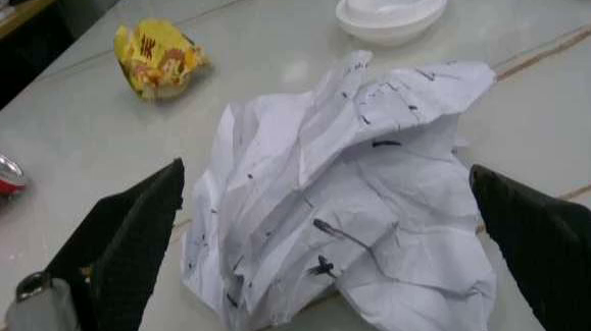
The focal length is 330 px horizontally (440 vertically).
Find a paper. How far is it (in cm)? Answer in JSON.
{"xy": [349, 156], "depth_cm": 12.6}
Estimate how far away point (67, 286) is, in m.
0.07
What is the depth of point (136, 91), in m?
0.33
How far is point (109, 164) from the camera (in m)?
0.28
